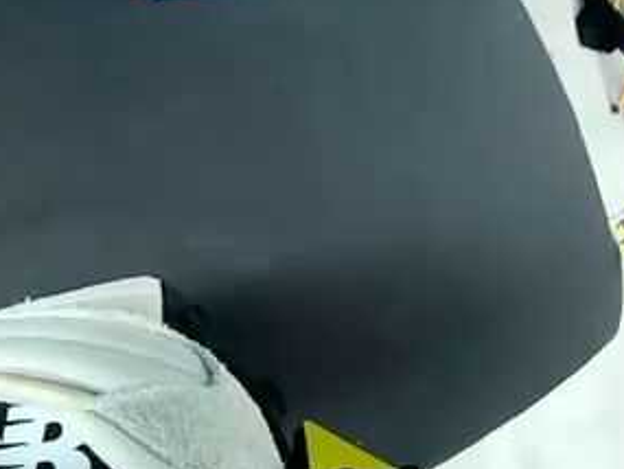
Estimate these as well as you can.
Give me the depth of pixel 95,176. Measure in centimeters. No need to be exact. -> 28
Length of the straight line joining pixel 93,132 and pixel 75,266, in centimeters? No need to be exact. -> 9
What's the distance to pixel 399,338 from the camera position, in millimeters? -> 330
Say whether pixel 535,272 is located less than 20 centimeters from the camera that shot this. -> No.
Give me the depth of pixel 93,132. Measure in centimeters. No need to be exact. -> 28
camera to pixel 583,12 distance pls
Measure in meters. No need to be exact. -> 1.69
